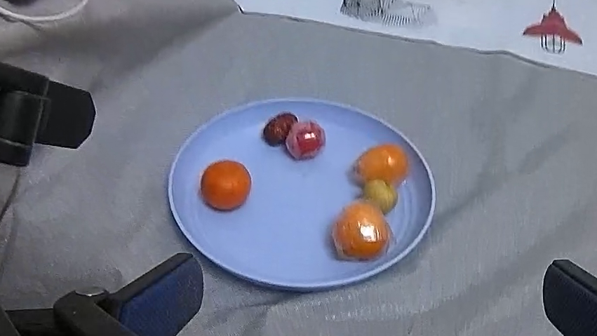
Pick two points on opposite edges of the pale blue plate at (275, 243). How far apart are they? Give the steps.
True size ≈ 20.2 cm
Opposite edges: (168, 194), (434, 194)
Size in pixels = 434 - 168 = 266 px
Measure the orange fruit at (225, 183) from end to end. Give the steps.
True size ≈ 3.8 cm
Opposite edges: (225, 160), (225, 210)
Size in pixels = 210 - 160 = 50 px
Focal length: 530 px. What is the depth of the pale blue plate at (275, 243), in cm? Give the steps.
Depth = focal length * true size / size in pixels = 530 * 20.2 / 266 = 40.2 cm
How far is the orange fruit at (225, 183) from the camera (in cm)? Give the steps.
Depth = focal length * true size / size in pixels = 530 * 3.8 / 50 = 40.3 cm
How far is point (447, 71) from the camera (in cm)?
58.7
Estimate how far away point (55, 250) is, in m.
0.309
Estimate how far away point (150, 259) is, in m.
0.325
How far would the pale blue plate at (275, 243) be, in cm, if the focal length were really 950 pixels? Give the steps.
Depth = focal length * true size / size in pixels = 950 * 20.2 / 266 = 72.1 cm
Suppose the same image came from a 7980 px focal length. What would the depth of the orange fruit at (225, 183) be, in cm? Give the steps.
Depth = focal length * true size / size in pixels = 7980 * 3.8 / 50 = 606.5 cm
